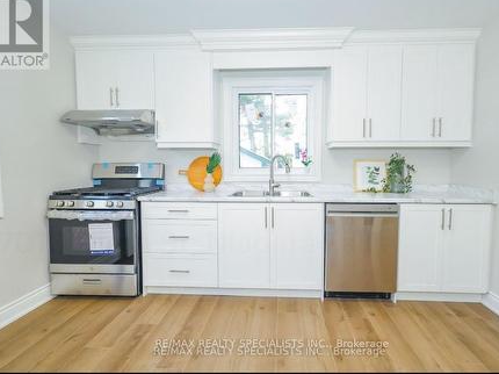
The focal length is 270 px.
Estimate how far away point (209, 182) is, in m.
2.83
